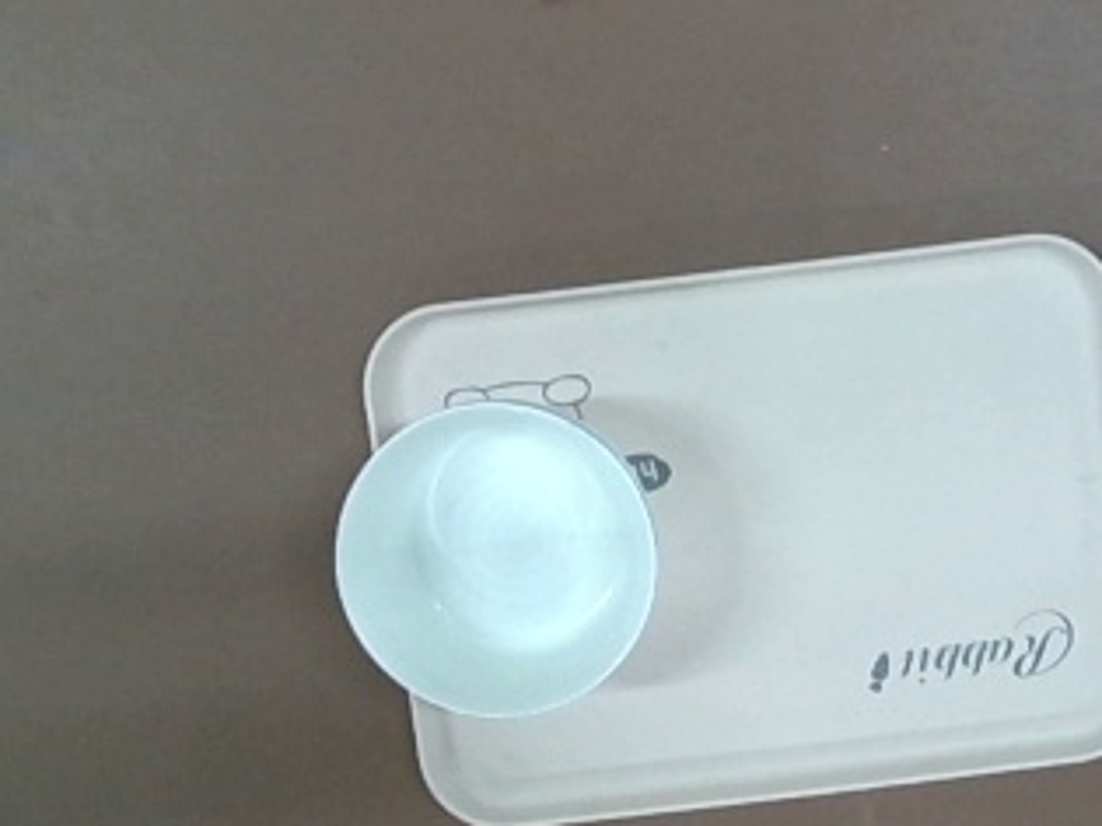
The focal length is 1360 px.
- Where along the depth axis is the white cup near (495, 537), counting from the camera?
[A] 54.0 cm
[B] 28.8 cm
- [A]
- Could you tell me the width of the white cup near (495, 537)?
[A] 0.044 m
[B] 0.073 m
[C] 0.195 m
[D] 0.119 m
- [D]
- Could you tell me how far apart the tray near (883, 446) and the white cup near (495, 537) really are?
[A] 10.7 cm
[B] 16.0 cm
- [B]
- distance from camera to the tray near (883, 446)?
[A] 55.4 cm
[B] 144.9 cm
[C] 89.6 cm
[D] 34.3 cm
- [A]
